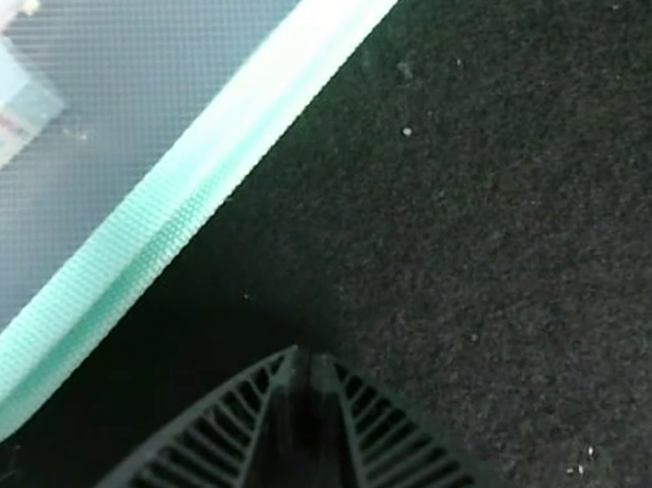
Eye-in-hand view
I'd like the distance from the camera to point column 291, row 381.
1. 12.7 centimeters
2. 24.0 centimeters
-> 1
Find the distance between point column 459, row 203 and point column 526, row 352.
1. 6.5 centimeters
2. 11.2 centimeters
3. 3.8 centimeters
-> 3
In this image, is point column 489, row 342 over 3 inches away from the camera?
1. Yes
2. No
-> 1
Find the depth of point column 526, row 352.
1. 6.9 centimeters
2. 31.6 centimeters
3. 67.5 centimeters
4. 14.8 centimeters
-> 4
